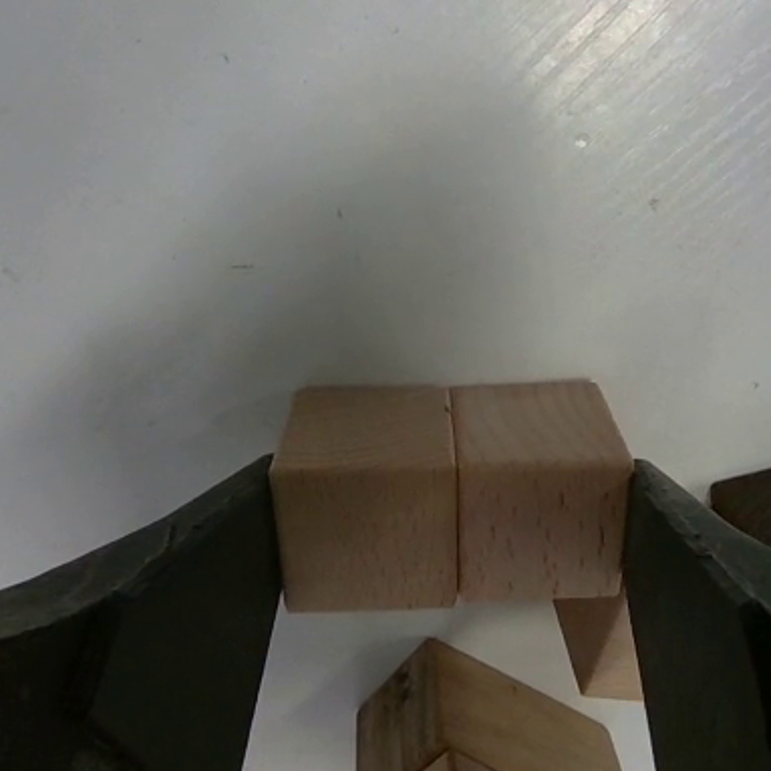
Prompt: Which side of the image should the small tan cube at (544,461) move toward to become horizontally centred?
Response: left

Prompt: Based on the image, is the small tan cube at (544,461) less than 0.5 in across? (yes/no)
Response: no

